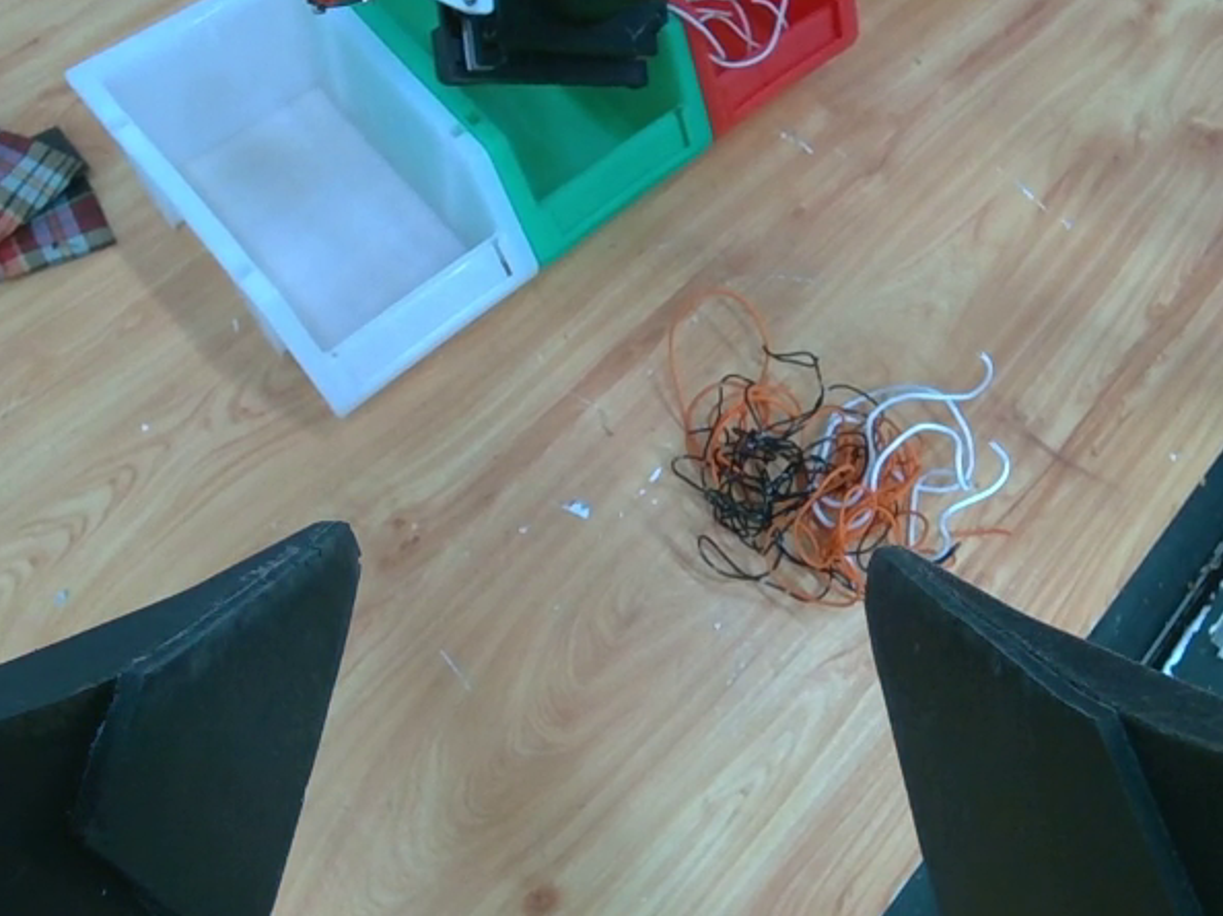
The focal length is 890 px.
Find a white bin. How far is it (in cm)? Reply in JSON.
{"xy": [297, 151], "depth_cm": 46.5}
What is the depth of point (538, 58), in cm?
36.3
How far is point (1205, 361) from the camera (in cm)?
50.5
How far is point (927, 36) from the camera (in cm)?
55.2
